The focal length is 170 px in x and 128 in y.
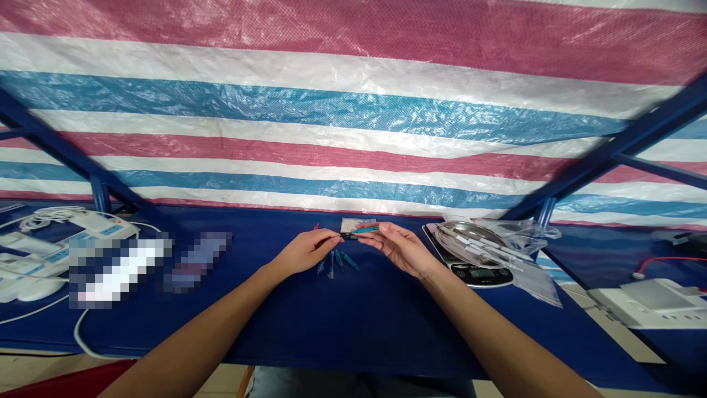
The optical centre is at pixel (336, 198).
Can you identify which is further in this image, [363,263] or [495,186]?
[495,186]

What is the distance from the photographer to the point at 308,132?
37.1 centimetres

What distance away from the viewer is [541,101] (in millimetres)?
290

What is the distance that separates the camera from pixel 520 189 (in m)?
0.43

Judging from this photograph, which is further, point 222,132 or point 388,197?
point 388,197

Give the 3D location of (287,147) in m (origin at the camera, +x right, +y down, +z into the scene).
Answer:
(-0.115, -0.159, 0.409)

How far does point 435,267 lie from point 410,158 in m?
0.29

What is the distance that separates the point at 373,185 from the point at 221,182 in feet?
1.48

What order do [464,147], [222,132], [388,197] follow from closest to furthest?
1. [464,147]
2. [222,132]
3. [388,197]

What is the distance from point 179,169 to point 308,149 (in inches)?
14.27

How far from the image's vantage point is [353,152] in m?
0.40

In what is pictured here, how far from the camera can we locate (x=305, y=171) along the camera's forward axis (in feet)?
1.49

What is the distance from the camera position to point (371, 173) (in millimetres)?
463

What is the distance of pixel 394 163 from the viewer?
40.4 cm

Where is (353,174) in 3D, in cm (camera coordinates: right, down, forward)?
(4.5, -8.6, 46.7)

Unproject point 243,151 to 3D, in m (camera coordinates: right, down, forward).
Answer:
(-0.234, -0.158, 0.435)

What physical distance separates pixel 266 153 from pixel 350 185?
0.809ft

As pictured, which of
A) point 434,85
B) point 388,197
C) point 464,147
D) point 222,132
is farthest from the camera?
point 388,197

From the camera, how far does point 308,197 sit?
1.760 feet

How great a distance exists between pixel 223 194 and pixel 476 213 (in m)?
0.77

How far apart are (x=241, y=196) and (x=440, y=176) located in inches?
22.94

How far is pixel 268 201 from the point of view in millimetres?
553
